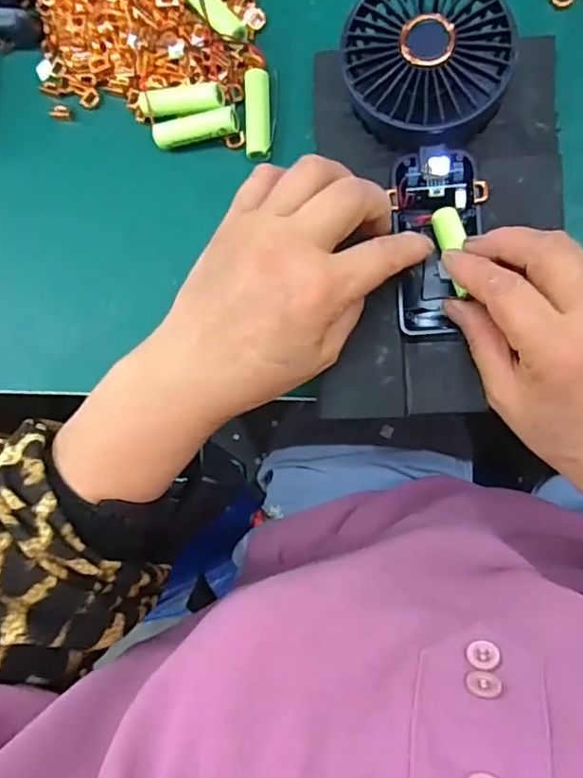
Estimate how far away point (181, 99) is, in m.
0.330
